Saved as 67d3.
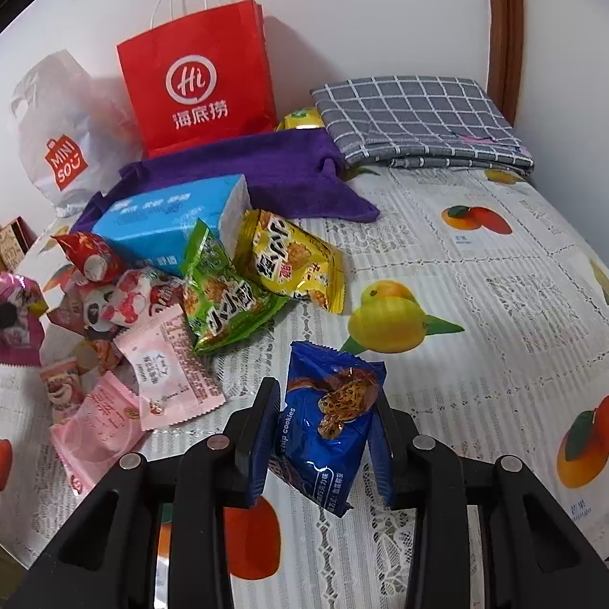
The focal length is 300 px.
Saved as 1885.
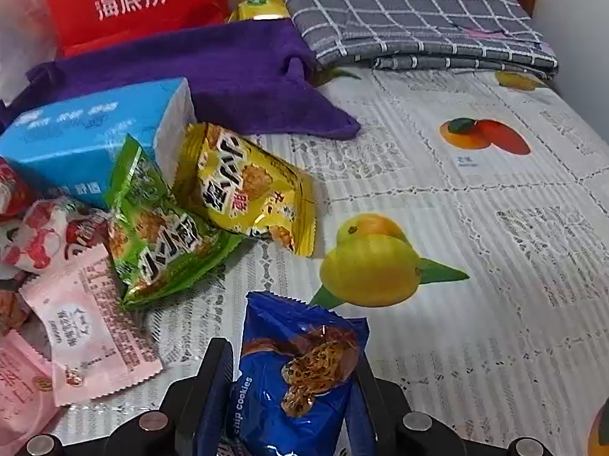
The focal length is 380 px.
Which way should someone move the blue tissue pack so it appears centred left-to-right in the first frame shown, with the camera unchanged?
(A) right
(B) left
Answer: (A) right
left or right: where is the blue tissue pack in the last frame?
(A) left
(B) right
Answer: (A) left
